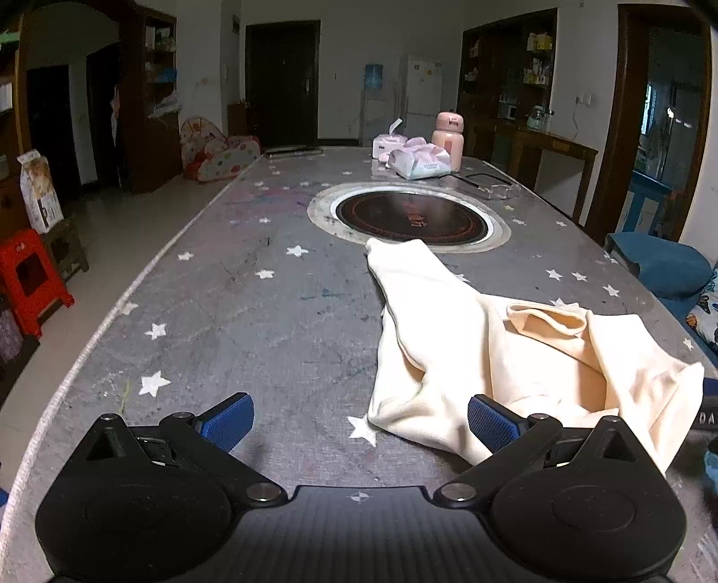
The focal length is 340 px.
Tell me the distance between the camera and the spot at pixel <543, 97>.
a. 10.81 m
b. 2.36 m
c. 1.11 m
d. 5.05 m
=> b.
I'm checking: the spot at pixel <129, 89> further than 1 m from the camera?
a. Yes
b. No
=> a.
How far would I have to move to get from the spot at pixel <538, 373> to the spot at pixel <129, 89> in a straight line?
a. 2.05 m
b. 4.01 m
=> b.
